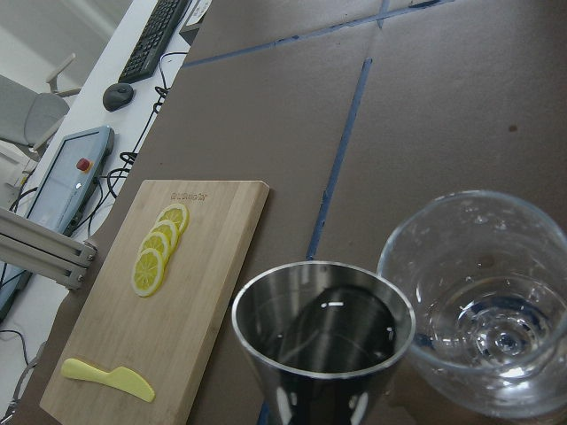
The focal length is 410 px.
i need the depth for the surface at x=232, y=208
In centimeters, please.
~49.1 cm.

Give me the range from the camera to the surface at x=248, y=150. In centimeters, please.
~54.9 cm.

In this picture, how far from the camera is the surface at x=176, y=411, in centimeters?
~40.1 cm.

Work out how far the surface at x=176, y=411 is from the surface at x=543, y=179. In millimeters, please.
~389 mm.

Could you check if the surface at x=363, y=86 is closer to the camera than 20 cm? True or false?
False.

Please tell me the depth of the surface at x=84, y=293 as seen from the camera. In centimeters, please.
~59.1 cm.

